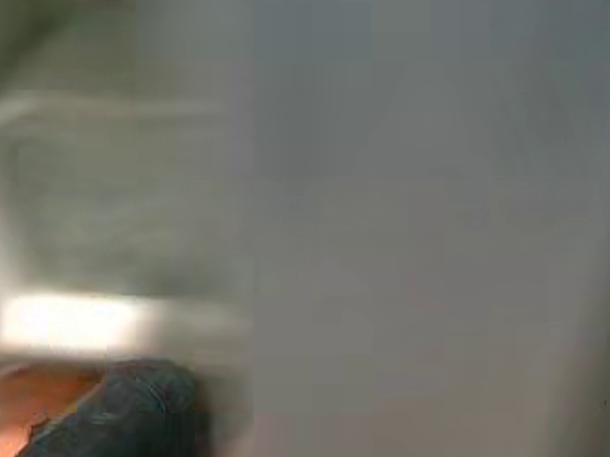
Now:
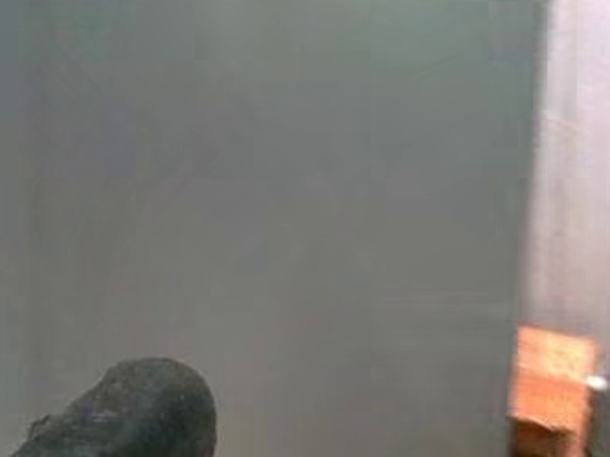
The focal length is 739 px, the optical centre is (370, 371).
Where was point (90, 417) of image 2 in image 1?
on the gripper
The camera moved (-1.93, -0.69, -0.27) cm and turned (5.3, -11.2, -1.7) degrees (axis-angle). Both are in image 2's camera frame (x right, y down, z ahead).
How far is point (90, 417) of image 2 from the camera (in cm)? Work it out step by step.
In image 1: it moves with the camera, so can't triangulate
Estimated depth ≈ 7.8 cm
